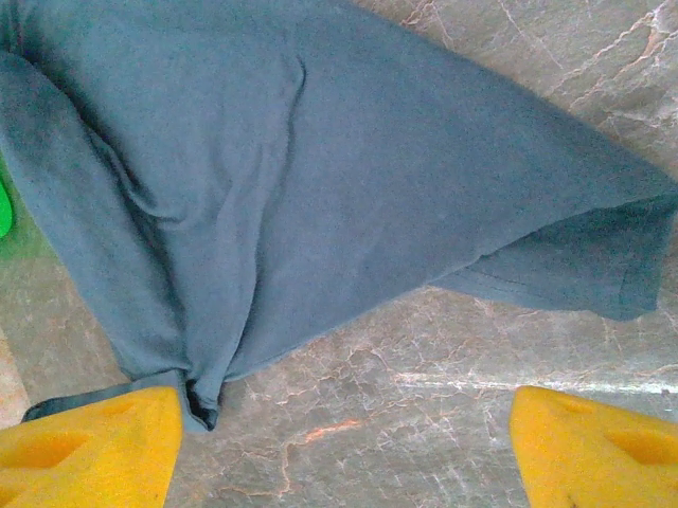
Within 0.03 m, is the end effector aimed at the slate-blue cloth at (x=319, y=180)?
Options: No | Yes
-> Yes
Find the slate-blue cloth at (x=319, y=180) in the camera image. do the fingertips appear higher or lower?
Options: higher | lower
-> lower
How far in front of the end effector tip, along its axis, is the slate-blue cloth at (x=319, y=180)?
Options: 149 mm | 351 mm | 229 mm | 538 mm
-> 149 mm
